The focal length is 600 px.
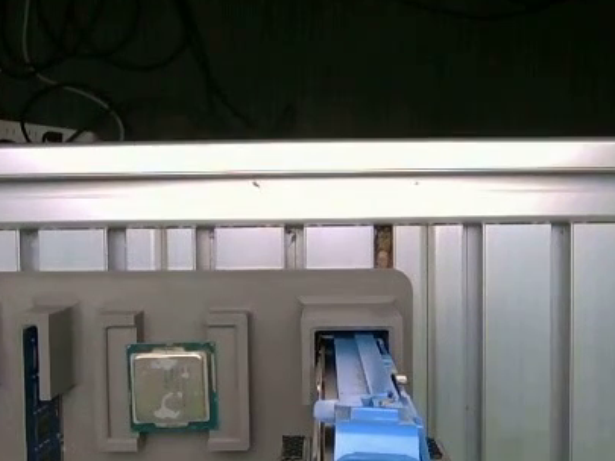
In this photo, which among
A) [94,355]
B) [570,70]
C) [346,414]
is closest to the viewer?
[346,414]

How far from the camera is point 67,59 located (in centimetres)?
112.3

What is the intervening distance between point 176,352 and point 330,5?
96.4cm

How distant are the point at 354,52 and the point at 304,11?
118 millimetres

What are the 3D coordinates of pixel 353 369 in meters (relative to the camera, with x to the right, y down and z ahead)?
(0.014, 0.043, 0.186)

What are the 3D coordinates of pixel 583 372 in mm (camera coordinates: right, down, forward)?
(126, 65, 267)

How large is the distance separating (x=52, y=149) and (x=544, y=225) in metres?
0.224

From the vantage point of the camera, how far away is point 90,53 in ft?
3.675

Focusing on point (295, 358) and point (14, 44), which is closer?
point (295, 358)

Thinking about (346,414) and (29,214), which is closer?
(346,414)

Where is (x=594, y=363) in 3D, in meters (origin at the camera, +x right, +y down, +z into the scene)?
(0.131, 0.061, 0.267)

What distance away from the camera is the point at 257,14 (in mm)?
1099

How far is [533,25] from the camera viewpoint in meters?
1.079

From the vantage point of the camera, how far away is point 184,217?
272mm

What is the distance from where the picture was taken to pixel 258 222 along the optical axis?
27.1cm

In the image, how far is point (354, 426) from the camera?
0.437 ft

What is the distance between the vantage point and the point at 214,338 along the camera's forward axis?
0.835 feet

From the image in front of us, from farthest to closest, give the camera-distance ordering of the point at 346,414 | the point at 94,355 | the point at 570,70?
the point at 570,70 > the point at 94,355 > the point at 346,414

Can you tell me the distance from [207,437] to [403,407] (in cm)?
13.8

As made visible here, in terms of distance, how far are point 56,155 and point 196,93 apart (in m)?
0.870

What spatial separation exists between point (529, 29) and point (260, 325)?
1.009m

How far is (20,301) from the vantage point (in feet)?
0.873

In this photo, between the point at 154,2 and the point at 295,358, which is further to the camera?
the point at 154,2
